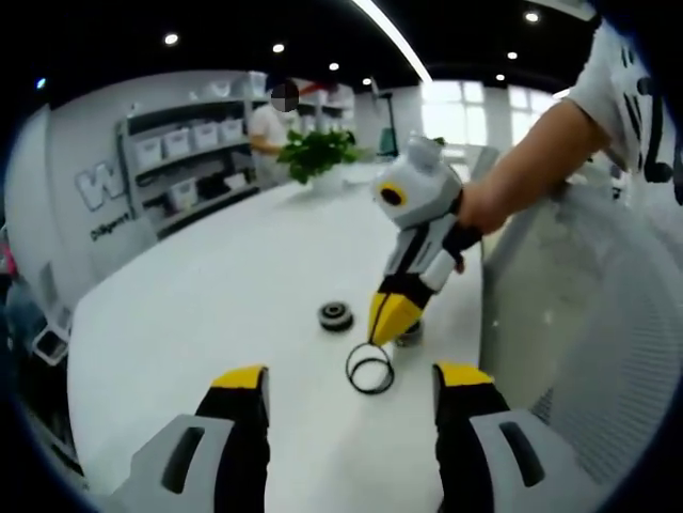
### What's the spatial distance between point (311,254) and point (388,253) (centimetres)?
15.7

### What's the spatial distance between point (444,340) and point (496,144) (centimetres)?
464.7

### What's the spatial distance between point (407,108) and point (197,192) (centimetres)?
424.0

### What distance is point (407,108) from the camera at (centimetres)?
386.6

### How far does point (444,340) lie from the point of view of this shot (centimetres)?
23.2

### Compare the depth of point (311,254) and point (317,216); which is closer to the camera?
point (311,254)

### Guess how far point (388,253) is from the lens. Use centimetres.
42.3

